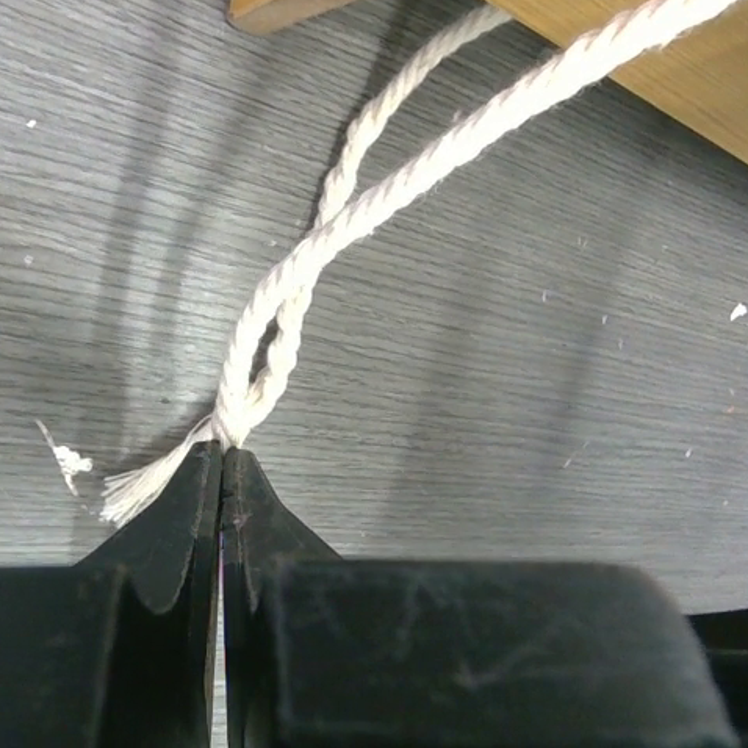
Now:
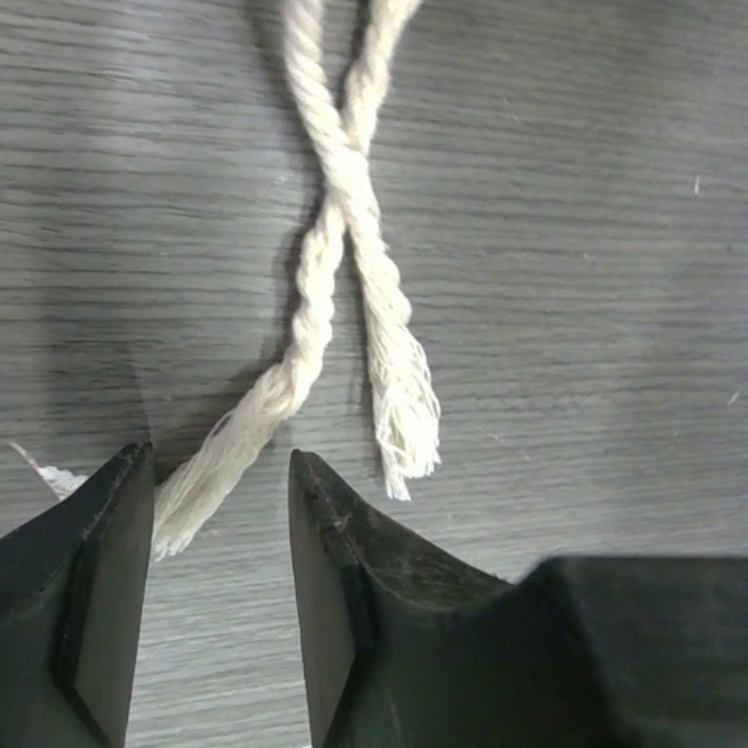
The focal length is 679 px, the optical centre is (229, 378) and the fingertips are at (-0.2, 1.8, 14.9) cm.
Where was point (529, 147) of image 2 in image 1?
[437, 249]
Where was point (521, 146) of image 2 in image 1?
[433, 247]
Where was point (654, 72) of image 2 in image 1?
[517, 212]
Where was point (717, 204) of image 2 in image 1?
[557, 311]
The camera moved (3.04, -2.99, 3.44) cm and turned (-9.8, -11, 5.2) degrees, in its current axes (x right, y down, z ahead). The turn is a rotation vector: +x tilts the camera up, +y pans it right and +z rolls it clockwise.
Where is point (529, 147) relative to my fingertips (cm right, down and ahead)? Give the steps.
Same point in image 1: (437, 249)
Lens distortion: small
With the camera's turn undone = (437, 249) rotated by (9.8, 11, -5.2) degrees = (586, 79)
Parallax in y = 79 − 147 = -68 px
Pixels from centre = 79 − 378 = -299 px
Depth = (focal length × move down − pixels from centre × move ahead) ÷ parallax = (679 × (-2.99) − (-299) × 3.44) ÷ (-68) = (-2030.21 − (-1028.56)) ÷ (-68) = -1001.65 ÷ (-68) = 14.7 cm
Right of the camera = (x − centre x) × depth ÷ focal length = (529 − 229) × 14.7 ÷ 679 = 6.5 cm
Down from the camera = (y − centre y) × depth ÷ focal length = (147 − 378) × 14.7 ÷ 679 = -5.0 cm
Offset = (right, down, depth) − fingertips = (6.5, -5.0, 14.7) − (-0.2, 1.8, 14.9) = (6.7, -6.8, -0.2) cm
Between the fingers? no
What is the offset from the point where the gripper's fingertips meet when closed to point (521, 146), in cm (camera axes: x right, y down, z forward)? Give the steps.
Same point in image 1: (433, 247)
Lens distortion: small
With the camera's turn undone = (433, 247) rotated by (9.8, 11, -5.2) degrees = (581, 77)
Parallax in y = 77 − 146 = -69 px
Pixels from centre = 77 − 378 = -301 px
Depth = (focal length × move down − pixels from centre × move ahead) ÷ parallax = (679 × (-2.99) − (-301) × 3.44) ÷ (-69) = (-2030.21 − (-1035.44)) ÷ (-69) = -994.77 ÷ (-69) = 14.4 cm
Right of the camera = (x − centre x) × depth ÷ focal length = (521 − 229) × 14.4 ÷ 679 = 6.2 cm
Down from the camera = (y − centre y) × depth ÷ focal length = (146 − 378) × 14.4 ÷ 679 = -4.9 cm
Offset = (right, down, depth) − fingertips = (6.2, -4.9, 14.4) − (-0.2, 1.8, 14.9) = (6.4, -6.7, -0.5) cm
Between the fingers? no
